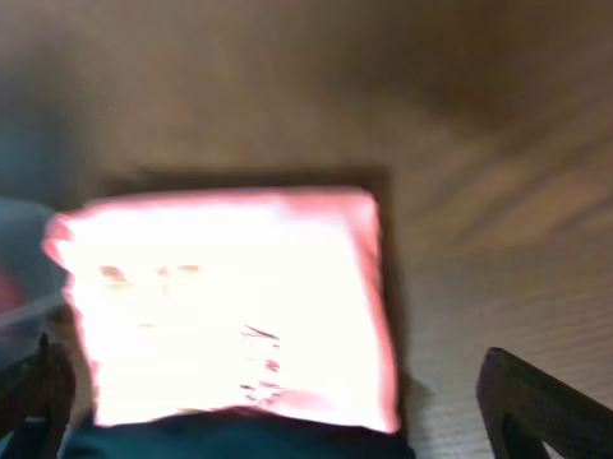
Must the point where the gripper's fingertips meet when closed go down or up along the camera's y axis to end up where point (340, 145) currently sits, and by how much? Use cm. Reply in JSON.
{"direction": "up", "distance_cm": 7.9}

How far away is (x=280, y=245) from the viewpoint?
198 millimetres

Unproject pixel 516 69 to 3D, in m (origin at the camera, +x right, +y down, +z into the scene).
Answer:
(0.098, -0.075, 0.200)

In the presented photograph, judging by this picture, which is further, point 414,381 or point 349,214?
point 414,381

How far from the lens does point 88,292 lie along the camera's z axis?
21.4 cm

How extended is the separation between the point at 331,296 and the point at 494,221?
0.285ft

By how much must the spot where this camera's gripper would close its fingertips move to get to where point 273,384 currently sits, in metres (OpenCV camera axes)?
(-0.009, 0.043, 0.112)

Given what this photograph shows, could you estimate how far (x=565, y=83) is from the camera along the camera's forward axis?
195 mm

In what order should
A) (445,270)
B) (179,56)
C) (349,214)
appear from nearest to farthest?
1. (349,214)
2. (445,270)
3. (179,56)

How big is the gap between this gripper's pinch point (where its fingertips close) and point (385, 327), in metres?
0.108

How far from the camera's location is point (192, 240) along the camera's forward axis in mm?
208

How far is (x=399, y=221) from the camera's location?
0.216 metres

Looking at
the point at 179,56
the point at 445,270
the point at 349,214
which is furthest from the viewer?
the point at 179,56

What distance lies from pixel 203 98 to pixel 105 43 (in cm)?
8.3

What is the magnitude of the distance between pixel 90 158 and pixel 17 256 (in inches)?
3.03

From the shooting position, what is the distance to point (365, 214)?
0.622 feet

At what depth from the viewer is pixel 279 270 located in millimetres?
199

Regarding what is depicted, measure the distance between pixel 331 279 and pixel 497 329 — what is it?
8.6 cm

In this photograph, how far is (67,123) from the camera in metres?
0.268

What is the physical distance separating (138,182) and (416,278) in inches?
6.92

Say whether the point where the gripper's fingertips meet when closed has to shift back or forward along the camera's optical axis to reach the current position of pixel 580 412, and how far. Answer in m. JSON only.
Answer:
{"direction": "back", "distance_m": 0.027}

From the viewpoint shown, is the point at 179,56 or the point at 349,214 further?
the point at 179,56

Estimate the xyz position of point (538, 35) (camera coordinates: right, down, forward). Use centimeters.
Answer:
(10.6, -9.0, 19.7)

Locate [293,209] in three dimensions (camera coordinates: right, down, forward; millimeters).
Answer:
(-7, -9, 198)

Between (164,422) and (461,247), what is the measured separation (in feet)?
0.589

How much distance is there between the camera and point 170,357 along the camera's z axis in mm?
213
